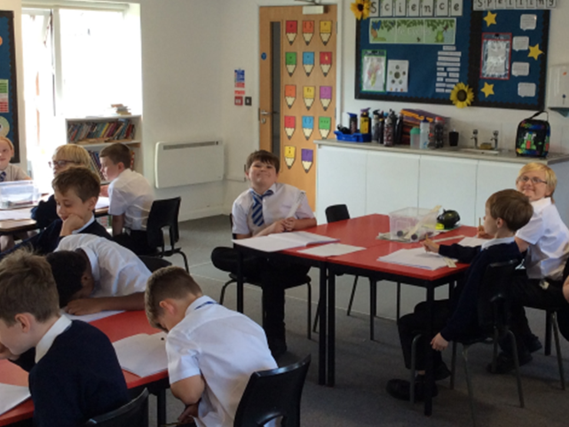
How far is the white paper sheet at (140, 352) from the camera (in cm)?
274.4
